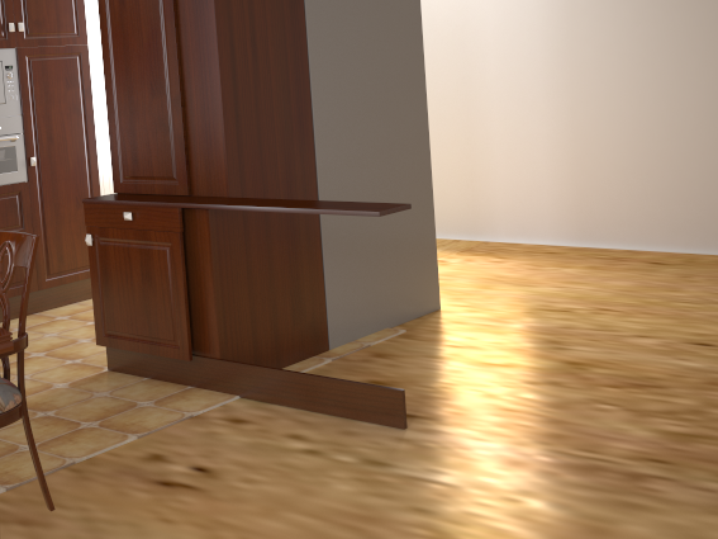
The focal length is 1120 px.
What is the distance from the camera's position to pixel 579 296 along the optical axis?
19.9 ft

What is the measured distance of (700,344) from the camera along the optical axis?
197 inches

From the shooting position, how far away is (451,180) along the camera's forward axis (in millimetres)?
8033

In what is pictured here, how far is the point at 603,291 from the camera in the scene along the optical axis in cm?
614

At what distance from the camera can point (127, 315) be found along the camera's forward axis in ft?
16.3

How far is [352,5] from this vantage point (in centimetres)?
525

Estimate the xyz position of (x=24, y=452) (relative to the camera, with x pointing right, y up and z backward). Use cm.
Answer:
(-122, -66, -418)

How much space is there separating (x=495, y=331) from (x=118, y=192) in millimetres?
1900

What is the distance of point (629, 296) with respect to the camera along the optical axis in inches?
235

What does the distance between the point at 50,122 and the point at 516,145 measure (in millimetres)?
3116

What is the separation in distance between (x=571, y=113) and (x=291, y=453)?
4.06m

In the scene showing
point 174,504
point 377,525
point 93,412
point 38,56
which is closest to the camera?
point 377,525

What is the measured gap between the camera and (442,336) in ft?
17.8

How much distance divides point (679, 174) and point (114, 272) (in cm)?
371

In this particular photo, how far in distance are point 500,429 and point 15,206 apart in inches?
135

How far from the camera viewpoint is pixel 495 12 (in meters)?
7.53

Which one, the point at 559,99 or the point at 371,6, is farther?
the point at 559,99

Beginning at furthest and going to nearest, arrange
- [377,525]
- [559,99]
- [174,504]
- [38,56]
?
[559,99] → [38,56] → [174,504] → [377,525]

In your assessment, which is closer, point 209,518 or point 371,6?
point 209,518

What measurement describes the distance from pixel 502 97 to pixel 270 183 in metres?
3.18

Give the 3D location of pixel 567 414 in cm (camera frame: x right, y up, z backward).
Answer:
(76, -52, -421)

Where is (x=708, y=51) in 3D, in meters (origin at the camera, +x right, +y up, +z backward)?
(2.11, 1.31, -6.68)

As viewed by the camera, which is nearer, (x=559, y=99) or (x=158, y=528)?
(x=158, y=528)
